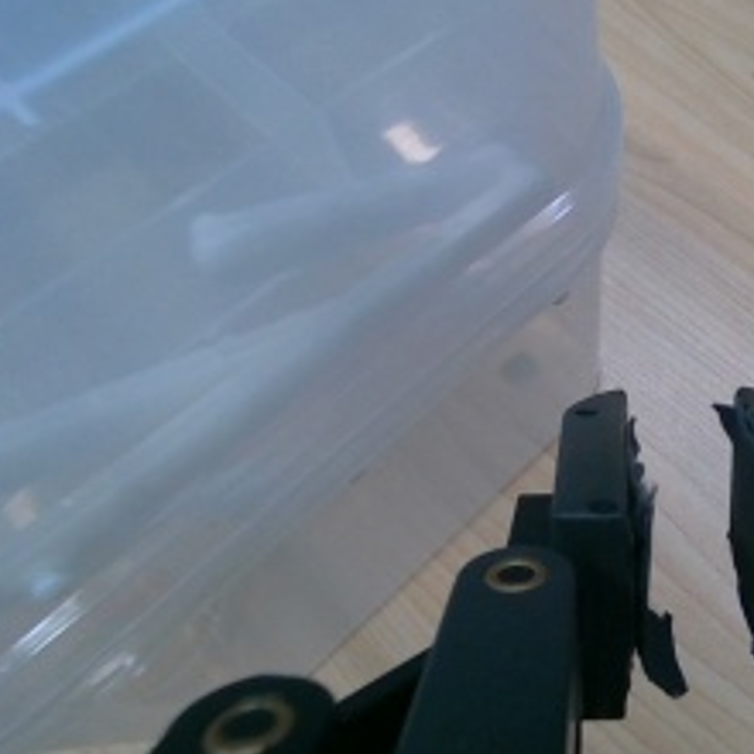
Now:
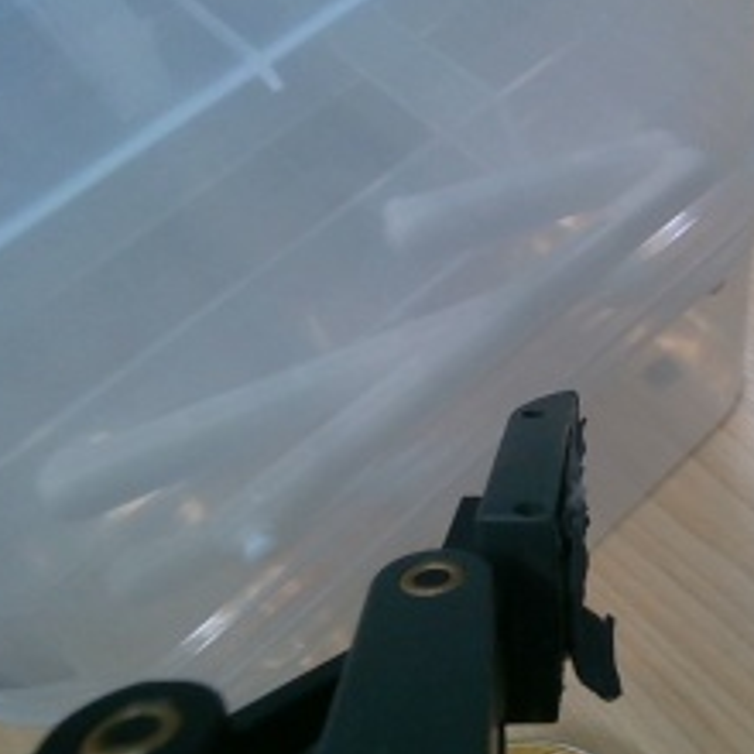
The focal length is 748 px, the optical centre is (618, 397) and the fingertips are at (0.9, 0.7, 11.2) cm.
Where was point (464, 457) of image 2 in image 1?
[293, 474]
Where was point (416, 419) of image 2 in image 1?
[242, 438]
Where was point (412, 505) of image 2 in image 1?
[238, 526]
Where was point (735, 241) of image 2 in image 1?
[582, 251]
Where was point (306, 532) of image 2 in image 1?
[121, 557]
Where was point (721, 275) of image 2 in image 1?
[568, 284]
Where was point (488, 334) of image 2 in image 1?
[319, 349]
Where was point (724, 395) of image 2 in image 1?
[580, 391]
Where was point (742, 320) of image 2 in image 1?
[595, 319]
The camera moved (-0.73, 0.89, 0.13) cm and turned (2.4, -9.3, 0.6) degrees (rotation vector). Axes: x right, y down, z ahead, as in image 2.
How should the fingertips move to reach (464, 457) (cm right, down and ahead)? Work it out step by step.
In image 1: (293, 474)
Lens distortion: small
With the camera's turn undone = (293, 474) rotated by (-2.4, 9.3, -0.6) degrees = (429, 503)
Shift in y = 503 − 457 = 46 px
Pixels from centre = 503 − 397 = 106 px
Depth = (focal length × move down − pixels from centre × move ahead) / shift = (748 × 0.89 − 106 × 0.13) / 46 = (665.72 − 13.78) / 46 = 651.94 / 46 = 14.2 cm
Right of the camera = (x − centre x) × depth / focal length = (464 − 618) × 14.2 / 748 = -2.9 cm
Down from the camera = (y − centre y) × depth / focal length = (457 − 397) × 14.2 / 748 = 1.1 cm
From the fingertips = (right, down, depth) − fingertips = (-2.9, 1.1, 14.2) − (0.9, 0.7, 11.2) = (-3.8, 0.4, 3.0) cm
Would the fingertips close on that exact spot? no
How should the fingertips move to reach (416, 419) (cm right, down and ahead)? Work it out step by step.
In image 1: (242, 438)
Lens distortion: small
With the camera's turn undone = (242, 438) rotated by (-2.4, 9.3, -0.6) degrees = (383, 469)
Shift in y = 469 − 419 = 50 px
Pixels from centre = 469 − 397 = 72 px
Depth = (focal length × move down − pixels from centre × move ahead) / shift = (748 × 0.89 − 72 × 0.13) / 50 = (665.72 − 9.36) / 50 = 656.36 / 50 = 13.1 cm
Right of the camera = (x − centre x) × depth / focal length = (416 − 618) × 13.1 / 748 = -3.5 cm
Down from the camera = (y − centre y) × depth / focal length = (419 − 397) × 13.1 / 748 = 0.4 cm
From the fingertips = (right, down, depth) − fingertips = (-3.5, 0.4, 13.1) − (0.9, 0.7, 11.2) = (-4.4, -0.3, 1.9) cm
Would the fingertips close on that exact spot? no
